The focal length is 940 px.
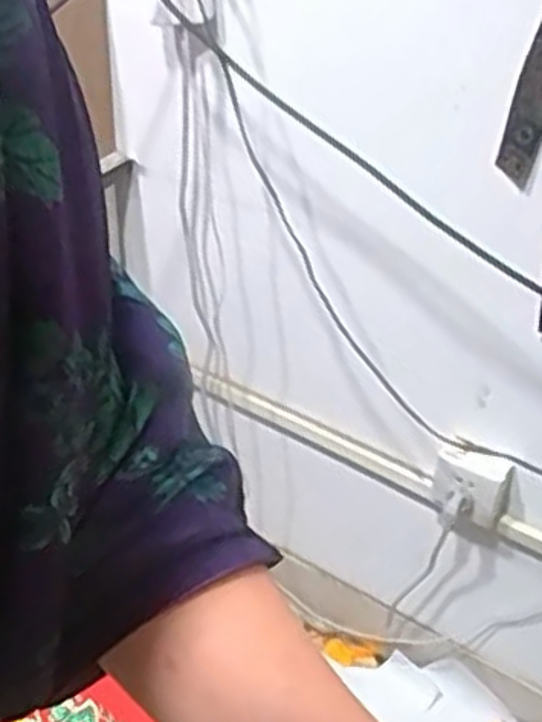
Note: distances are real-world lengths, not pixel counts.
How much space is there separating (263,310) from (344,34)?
0.391 metres

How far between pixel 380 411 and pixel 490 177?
36.5 cm

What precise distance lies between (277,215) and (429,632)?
68.2 cm

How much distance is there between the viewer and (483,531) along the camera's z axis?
126.7 cm

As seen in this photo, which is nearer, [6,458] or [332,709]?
[6,458]

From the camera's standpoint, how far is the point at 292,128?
1138 mm

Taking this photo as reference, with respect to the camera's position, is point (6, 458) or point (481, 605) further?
point (481, 605)

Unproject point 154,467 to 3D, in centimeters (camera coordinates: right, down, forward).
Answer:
(-4.8, 4.4, 37.9)

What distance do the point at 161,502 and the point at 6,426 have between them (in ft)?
0.351

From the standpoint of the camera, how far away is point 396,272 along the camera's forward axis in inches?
46.06

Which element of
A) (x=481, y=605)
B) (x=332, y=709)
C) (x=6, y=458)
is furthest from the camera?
(x=481, y=605)

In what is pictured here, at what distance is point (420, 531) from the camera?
134.3 centimetres

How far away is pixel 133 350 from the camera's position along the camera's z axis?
14.96 inches

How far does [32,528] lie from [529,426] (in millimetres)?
934

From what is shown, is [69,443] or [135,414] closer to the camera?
[69,443]

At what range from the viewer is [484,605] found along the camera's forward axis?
4.424ft

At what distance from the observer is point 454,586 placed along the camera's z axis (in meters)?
1.359

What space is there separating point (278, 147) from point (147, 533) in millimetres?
856

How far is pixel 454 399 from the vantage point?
1.209m

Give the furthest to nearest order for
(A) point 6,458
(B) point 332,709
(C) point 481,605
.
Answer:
(C) point 481,605, (B) point 332,709, (A) point 6,458

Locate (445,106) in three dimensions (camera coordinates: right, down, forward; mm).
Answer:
(181, -265, 1032)

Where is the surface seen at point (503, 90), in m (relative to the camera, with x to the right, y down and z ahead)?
(0.232, -0.269, 0.994)

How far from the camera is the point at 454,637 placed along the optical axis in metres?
1.414
